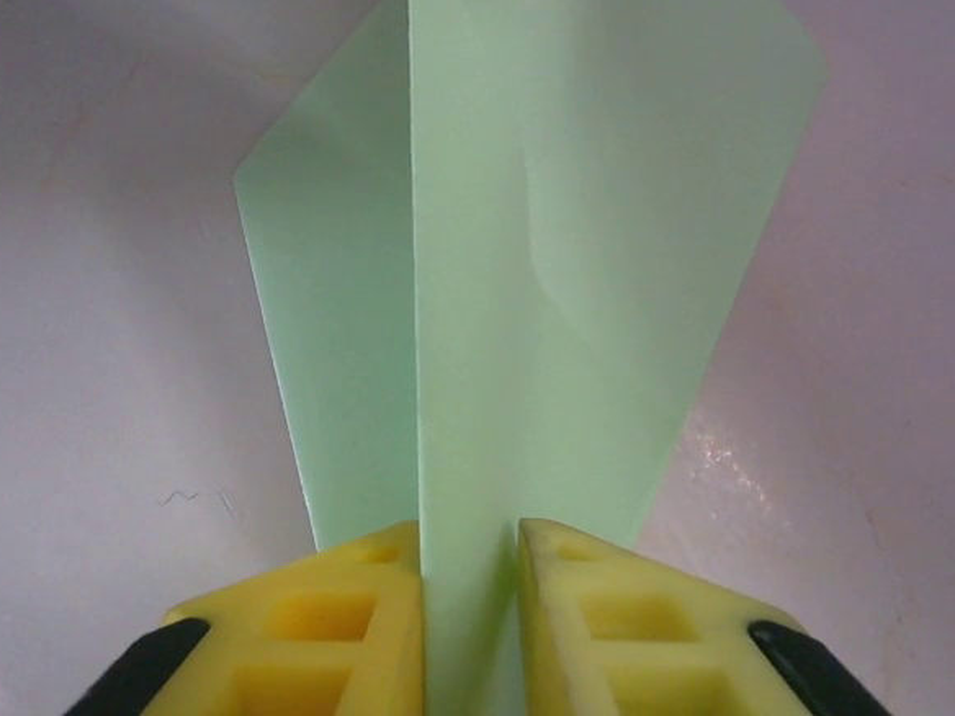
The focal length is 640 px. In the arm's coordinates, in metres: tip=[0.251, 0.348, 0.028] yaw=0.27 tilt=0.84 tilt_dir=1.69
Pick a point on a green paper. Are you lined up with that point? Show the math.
Green paper: at (326, 183)
Where the gripper would land if it went straight down: (478, 553)
Gap right in the image ≈ -0.029 m
Gap up in the image ≈ 0.067 m
Image right, in the arm's axes = (cos(yaw), sin(yaw)) = (cos(0.27), sin(0.27)) = (0.964, 0.267)
Image up, in the arm's axes = (-sin(yaw), cos(yaw)) = (-0.267, 0.964)
Move = gap right × image right + gap up × image up = -0.029 × (0.964, 0.267) + 0.067 × (-0.267, 0.964) = (-0.046, 0.057) m
Goal = tip + move = (0.251, 0.348) + (-0.046, 0.057) = (0.205, 0.405) m
Distance to move = √((-0.046)² + 0.057²) = 0.073 m
Lined up (within 0.02 m)? 0.073 ≥ 0.02, so no
